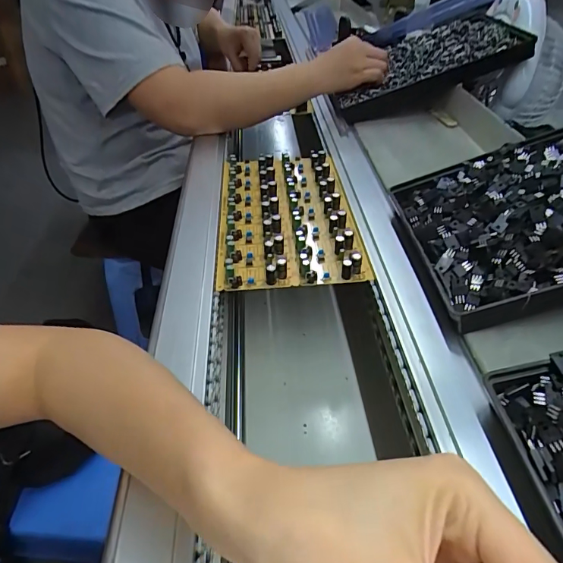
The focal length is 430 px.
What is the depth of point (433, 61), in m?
0.637
